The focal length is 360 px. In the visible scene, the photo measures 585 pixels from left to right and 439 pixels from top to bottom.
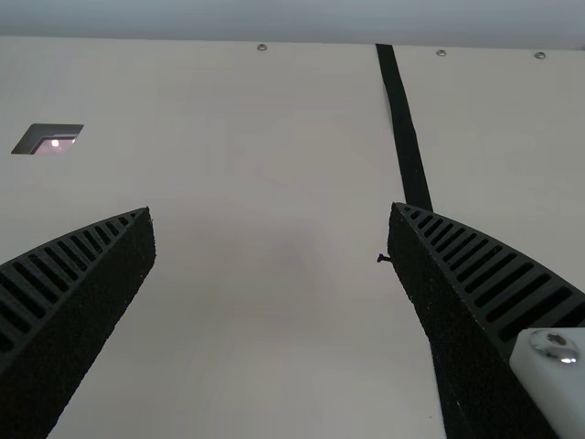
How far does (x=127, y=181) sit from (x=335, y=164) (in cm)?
21.6

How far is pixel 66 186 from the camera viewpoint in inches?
14.25

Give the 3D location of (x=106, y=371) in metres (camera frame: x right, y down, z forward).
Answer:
(-0.135, 0.111, 0.258)

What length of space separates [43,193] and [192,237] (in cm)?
16.7

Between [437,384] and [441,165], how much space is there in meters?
0.23

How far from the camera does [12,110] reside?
0.43 meters

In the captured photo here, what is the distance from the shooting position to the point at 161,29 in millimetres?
557

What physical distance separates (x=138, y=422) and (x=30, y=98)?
42.3 centimetres

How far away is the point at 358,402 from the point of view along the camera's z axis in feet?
0.81

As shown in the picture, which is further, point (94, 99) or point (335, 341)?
point (94, 99)

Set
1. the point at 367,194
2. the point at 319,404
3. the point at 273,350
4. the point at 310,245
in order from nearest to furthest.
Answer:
the point at 319,404
the point at 273,350
the point at 310,245
the point at 367,194

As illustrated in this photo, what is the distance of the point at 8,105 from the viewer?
43.8 cm

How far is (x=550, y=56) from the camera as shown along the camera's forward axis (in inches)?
20.36

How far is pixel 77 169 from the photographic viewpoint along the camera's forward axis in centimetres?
37.6

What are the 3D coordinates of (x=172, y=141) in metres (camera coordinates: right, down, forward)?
(-0.136, -0.087, 0.403)

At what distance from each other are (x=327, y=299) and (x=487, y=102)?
0.34m

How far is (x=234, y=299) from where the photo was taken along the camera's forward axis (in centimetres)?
29.2

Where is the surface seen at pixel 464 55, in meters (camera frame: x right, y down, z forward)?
(0.248, -0.237, 0.515)

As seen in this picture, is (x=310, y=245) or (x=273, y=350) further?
(x=310, y=245)

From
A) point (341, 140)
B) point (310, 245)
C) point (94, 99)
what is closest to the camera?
point (310, 245)

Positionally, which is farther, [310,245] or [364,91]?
[364,91]

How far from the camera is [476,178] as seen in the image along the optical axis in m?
0.37

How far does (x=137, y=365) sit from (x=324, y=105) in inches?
13.50
